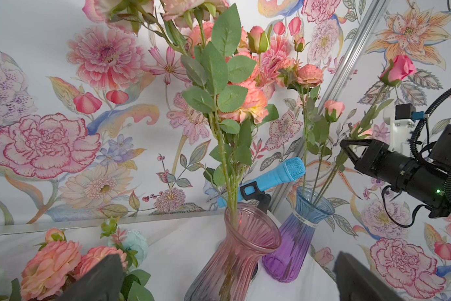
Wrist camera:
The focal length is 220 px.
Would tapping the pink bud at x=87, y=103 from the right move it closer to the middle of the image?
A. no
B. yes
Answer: A
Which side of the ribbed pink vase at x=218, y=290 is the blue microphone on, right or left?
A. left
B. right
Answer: B
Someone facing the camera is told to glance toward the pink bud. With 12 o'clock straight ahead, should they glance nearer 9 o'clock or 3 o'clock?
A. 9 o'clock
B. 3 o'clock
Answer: B
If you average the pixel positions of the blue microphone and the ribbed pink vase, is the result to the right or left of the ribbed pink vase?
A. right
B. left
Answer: A
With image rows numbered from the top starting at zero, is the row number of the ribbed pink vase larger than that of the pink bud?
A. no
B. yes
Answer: B
